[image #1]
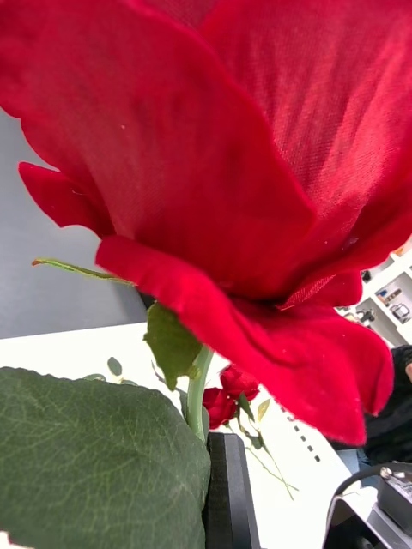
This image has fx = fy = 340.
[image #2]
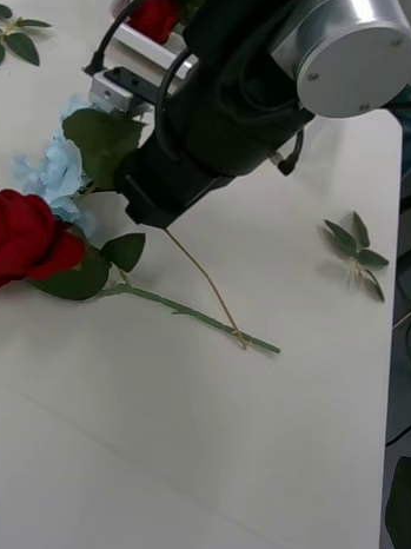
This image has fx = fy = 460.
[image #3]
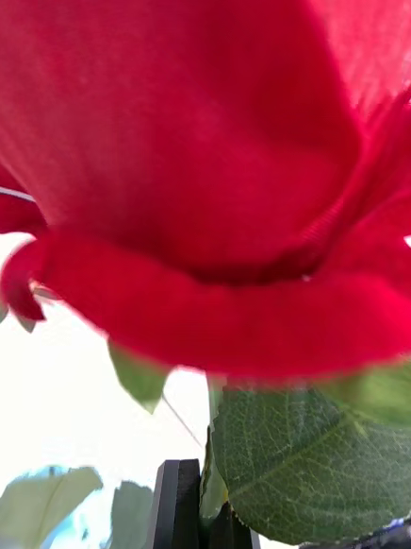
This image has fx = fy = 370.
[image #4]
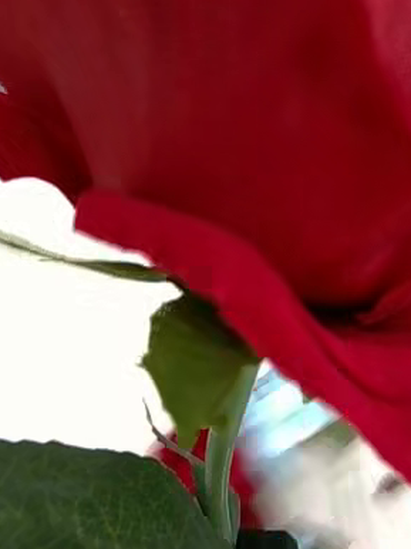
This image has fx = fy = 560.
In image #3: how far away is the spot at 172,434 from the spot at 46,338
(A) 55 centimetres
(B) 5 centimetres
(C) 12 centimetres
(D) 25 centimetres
(D)

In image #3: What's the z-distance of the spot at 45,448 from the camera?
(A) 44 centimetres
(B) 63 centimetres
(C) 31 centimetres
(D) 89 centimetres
(A)

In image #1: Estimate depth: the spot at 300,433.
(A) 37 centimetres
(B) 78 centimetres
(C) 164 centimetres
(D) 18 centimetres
(B)

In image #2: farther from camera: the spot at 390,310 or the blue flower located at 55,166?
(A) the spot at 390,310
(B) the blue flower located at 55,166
(A)

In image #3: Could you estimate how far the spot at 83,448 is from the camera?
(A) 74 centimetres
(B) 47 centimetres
(B)

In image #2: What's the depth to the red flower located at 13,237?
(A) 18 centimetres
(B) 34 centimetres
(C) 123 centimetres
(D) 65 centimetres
(B)

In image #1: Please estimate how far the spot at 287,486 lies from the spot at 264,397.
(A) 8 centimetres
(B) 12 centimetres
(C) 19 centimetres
(C)

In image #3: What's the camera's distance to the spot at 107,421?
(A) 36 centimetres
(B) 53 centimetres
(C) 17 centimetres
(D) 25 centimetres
(B)

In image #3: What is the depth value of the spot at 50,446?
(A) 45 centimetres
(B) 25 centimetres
(A)

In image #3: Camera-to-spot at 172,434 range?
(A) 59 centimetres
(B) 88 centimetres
(A)

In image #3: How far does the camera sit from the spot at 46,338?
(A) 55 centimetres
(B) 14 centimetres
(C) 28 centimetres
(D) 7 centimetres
(A)

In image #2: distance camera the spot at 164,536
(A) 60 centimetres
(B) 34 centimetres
(B)

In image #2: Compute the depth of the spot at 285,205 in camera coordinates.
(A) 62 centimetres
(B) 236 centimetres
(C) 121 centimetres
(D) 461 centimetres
(A)

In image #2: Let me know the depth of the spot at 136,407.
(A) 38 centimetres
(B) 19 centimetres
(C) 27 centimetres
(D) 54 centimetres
(A)

